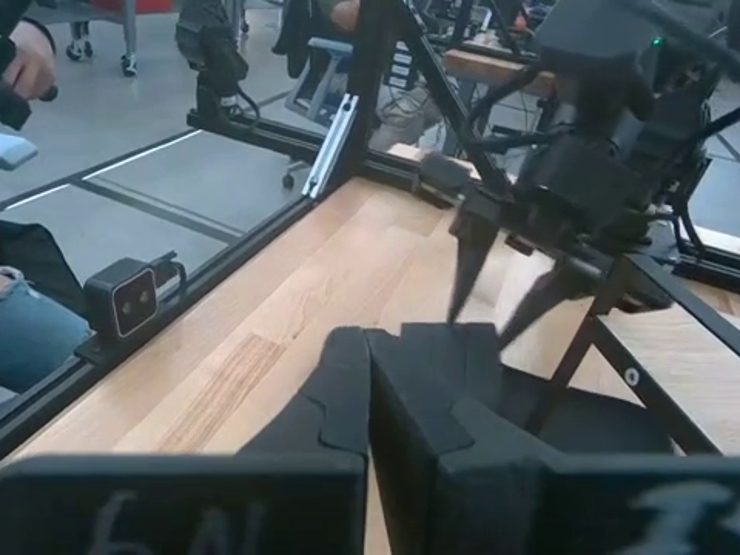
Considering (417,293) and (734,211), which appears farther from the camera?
(734,211)

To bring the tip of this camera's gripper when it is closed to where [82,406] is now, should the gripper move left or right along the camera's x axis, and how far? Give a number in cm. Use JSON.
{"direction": "left", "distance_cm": 19.2}

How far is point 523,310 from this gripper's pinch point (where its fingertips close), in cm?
26.9

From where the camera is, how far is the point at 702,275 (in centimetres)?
62.5

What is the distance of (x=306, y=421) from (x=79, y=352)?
0.345 metres

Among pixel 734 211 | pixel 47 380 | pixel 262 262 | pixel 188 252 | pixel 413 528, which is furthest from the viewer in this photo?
pixel 734 211

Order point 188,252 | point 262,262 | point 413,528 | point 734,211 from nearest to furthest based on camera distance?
1. point 413,528
2. point 262,262
3. point 188,252
4. point 734,211

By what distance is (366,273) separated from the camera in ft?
1.688

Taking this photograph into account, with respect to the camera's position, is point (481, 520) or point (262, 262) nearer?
point (481, 520)

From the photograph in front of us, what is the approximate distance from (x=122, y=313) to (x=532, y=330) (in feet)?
1.176

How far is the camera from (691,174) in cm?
57.6

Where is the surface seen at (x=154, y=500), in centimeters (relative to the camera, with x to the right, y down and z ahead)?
(-1.5, 1.5, 3.3)

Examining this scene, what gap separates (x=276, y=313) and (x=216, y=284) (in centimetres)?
7.1

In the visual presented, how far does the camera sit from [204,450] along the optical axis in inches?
12.07

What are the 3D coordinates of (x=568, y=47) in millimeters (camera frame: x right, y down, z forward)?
(110, -129, 288)

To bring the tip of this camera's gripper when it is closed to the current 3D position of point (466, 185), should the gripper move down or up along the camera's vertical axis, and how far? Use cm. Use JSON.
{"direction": "up", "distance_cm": 7.9}

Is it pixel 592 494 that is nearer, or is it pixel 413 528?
pixel 592 494

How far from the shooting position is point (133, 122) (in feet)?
10.466

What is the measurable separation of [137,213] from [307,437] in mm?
2441

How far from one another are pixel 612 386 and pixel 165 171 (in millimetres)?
2666

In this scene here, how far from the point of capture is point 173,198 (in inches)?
95.09

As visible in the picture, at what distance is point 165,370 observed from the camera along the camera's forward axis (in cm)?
35.7

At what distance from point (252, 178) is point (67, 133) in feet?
4.183

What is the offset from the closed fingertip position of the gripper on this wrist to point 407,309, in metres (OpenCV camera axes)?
(0.034, 0.012, 0.366)

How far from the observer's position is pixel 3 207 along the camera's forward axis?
210.4 centimetres

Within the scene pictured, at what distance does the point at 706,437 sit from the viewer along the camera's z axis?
18.8 centimetres

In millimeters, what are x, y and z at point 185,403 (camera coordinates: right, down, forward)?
(-127, 87, 335)
